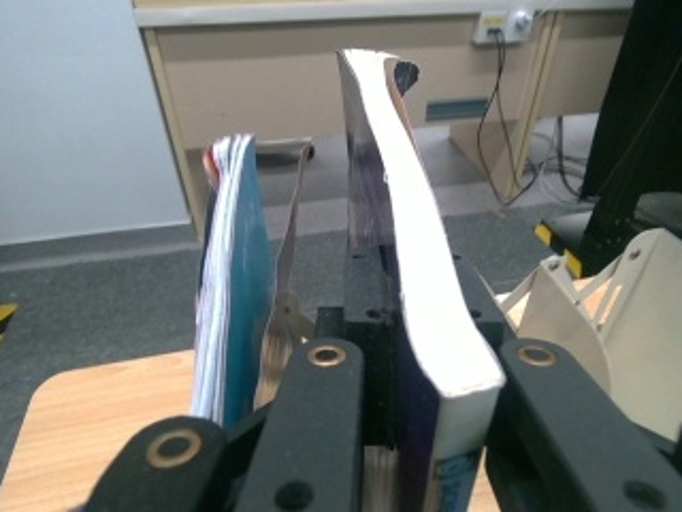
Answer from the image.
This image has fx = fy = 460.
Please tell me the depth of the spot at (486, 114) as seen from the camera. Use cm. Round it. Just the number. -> 158
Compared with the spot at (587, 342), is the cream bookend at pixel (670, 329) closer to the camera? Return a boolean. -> False
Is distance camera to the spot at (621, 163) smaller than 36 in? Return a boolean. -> False
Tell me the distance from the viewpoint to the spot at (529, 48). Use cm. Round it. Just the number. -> 146
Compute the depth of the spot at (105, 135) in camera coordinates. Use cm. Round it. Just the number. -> 135
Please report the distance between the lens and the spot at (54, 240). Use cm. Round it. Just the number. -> 152
